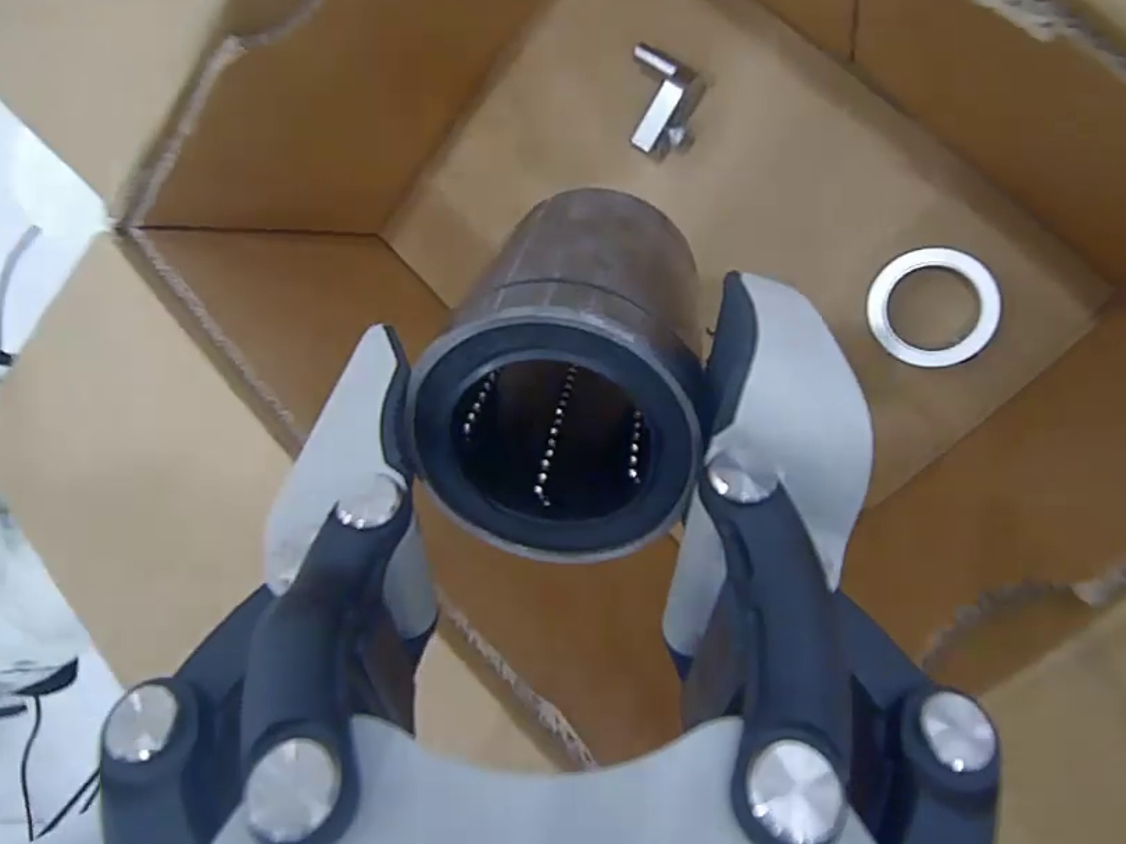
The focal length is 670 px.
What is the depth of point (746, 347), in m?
0.099
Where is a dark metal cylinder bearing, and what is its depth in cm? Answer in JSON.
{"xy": [553, 424], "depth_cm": 12.1}
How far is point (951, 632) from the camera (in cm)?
18.3
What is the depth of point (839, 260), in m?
0.295
